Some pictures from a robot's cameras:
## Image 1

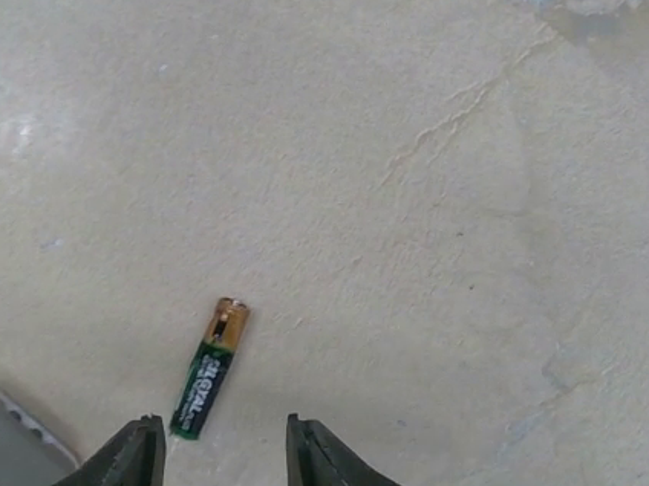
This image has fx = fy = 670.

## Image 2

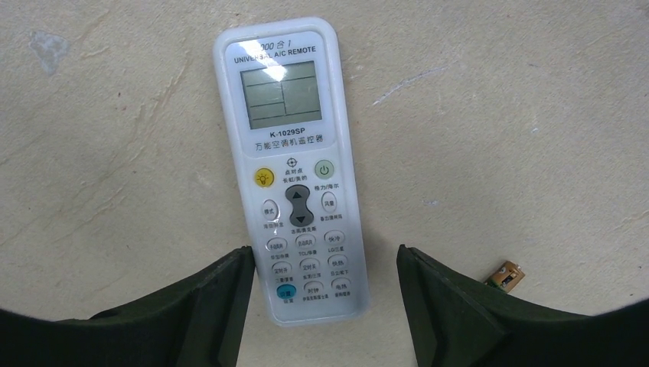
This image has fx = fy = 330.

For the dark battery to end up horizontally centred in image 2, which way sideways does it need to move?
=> left
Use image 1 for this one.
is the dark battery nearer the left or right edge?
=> left
